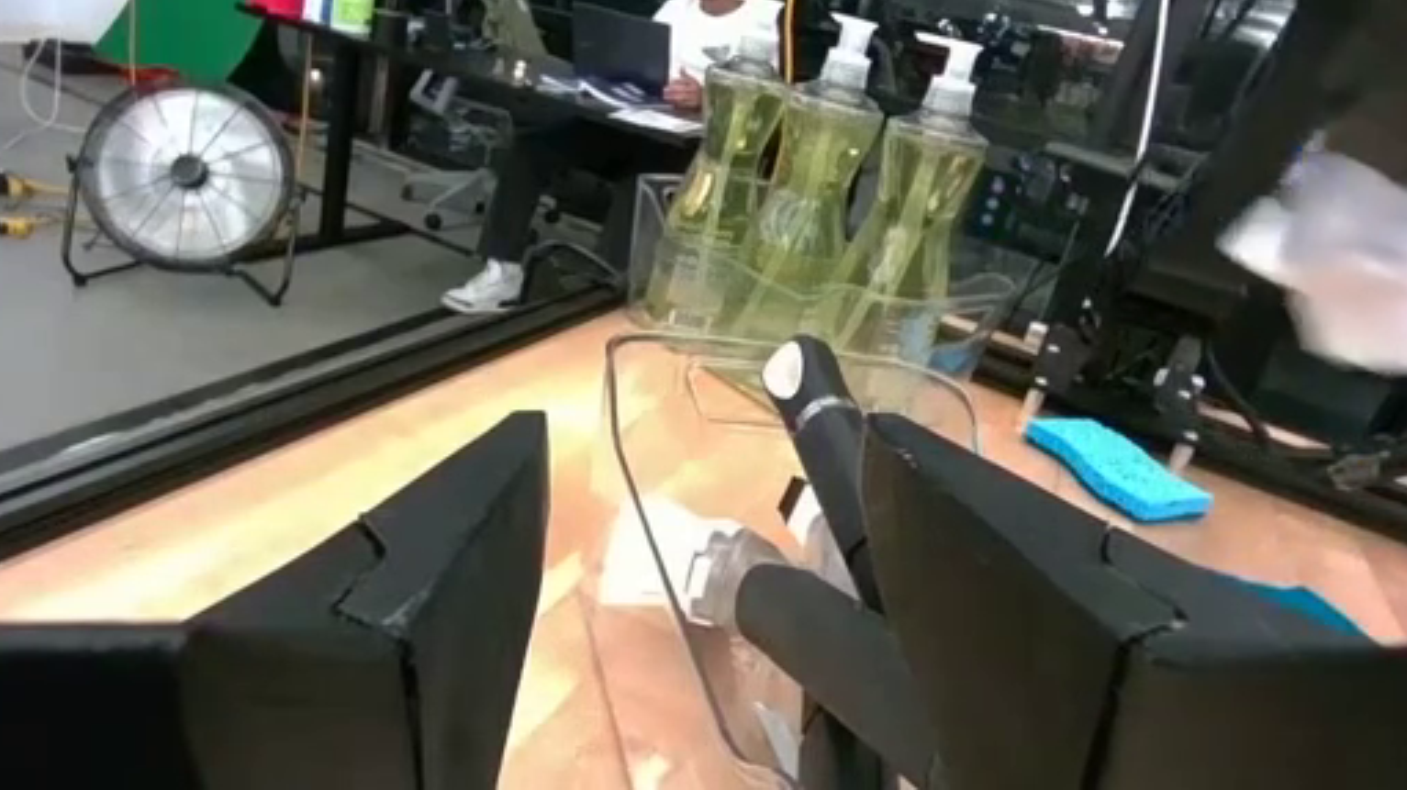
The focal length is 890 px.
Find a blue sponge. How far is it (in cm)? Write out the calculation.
Position in the image: (1105, 461)
Edges: (1041, 419), (1184, 516)
Size in the image = √((1184 − 1041)² + (516 − 419)²) = 173 px
Physical size ≈ 11.1 cm
Depth = focal length × physical size ÷ size in the image = 890 × 11.1 ÷ 173 = 57.1 cm
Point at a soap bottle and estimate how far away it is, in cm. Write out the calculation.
Position in the image: (794, 249)
Edges: (766, 339), (863, 20)
Size in the image = √((863 − 766)² + (339 − 20)²) = 333 px
Physical size ≈ 22.8 cm
Depth = focal length × physical size ÷ size in the image = 890 × 22.8 ÷ 333 = 60.9 cm
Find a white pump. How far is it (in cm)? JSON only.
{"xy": [954, 89], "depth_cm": 55.4}
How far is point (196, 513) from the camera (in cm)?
37.5
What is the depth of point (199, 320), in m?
2.355
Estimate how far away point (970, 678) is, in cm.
7.8
